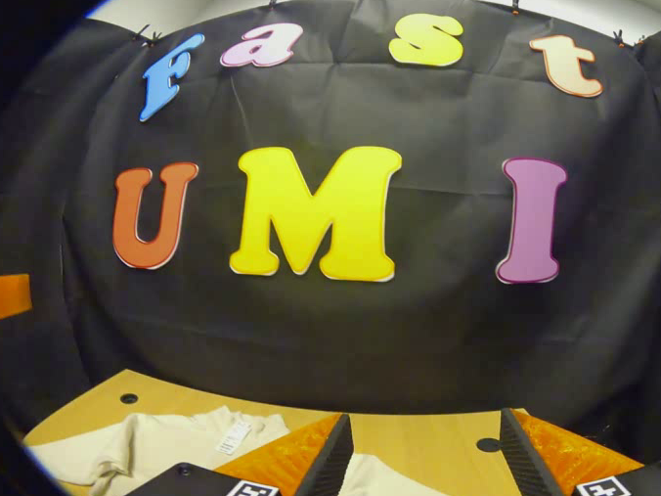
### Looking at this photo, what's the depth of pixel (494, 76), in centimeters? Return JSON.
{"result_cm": 61}

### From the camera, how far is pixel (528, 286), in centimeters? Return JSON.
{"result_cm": 59}

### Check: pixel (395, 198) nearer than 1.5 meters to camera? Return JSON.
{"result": true}

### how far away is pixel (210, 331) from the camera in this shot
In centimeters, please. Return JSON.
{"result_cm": 73}

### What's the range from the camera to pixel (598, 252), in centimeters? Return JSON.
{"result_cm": 54}

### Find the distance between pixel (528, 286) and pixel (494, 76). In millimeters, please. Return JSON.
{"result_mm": 608}

